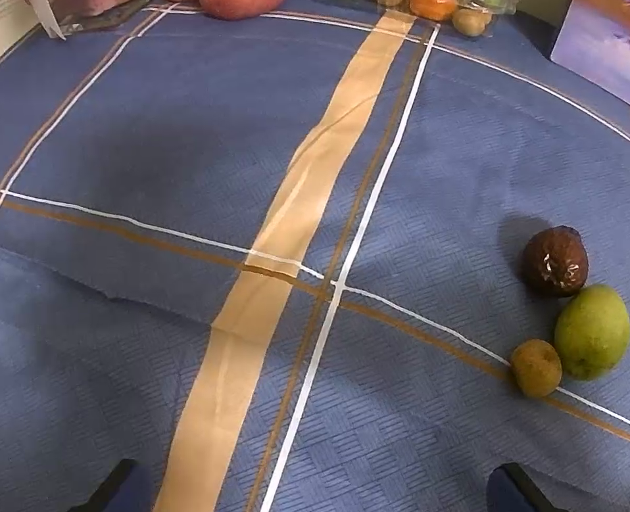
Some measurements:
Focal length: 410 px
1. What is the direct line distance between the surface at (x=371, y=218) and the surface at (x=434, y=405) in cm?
The distance from the surface at (x=371, y=218) to the surface at (x=434, y=405) is 9.1 cm.
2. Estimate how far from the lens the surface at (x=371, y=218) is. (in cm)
The camera depth at the surface at (x=371, y=218) is 19.3 cm.
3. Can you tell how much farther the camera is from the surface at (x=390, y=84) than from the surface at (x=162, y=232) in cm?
The depth of the surface at (x=390, y=84) exceeds that of the surface at (x=162, y=232) by 5.3 cm.
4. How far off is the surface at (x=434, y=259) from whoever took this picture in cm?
Relative to the camera, the surface at (x=434, y=259) sits at a depth of 18.3 cm.
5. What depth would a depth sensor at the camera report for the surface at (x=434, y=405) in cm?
Measured from the camera, the surface at (x=434, y=405) is 15.2 cm away.
